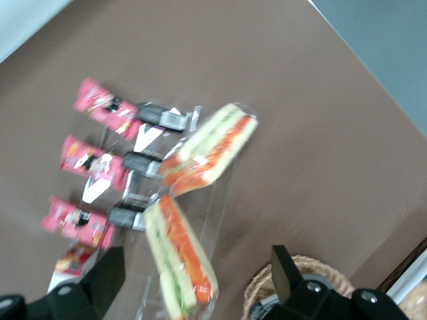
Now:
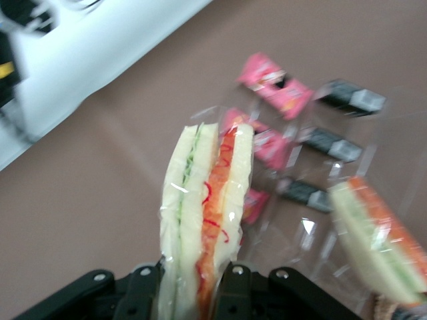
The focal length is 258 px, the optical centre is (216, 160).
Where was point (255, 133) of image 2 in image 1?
[92, 159]
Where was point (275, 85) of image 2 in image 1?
[107, 109]
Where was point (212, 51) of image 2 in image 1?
[52, 76]
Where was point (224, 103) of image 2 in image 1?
[72, 128]
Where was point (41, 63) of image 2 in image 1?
out of view
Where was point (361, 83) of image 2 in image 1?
[205, 96]
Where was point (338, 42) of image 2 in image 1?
[178, 59]
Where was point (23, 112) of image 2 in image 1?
out of view
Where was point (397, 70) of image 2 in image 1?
[236, 81]
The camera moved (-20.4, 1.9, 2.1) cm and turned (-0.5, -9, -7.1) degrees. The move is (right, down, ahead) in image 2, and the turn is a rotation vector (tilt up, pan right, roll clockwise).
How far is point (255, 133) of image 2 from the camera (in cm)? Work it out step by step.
Match in image 1: (92, 159)
Lens distortion: small
Without the rotation = (92, 159) rotated by (0.5, 9, 7.1) degrees = (140, 145)
Shift in x = 140 - 255 = -115 px
Pixels from centre = 140 - 216 = -76 px
Depth = (focal length * move right - pixels from centre * move ahead) / shift = (258 * (-20.4) - (-76) * 2.1) / (-115) = (-5263.2 - (-159.6)) / (-115) = -5103.6 / (-115) = 44.4 cm
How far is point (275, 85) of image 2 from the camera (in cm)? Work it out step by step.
Match in image 1: (107, 109)
Lens distortion: small
Without the rotation = (107, 109) rotated by (0.5, 9, 7.1) degrees = (159, 99)
Shift in x = 159 - 275 = -116 px
Pixels from centre = 159 - 216 = -57 px
Depth = (focal length * move right - pixels from centre * move ahead) / shift = (258 * (-20.4) - (-57) * 2.1) / (-116) = (-5263.2 - (-119.7)) / (-116) = -5143.5 / (-116) = 44.3 cm
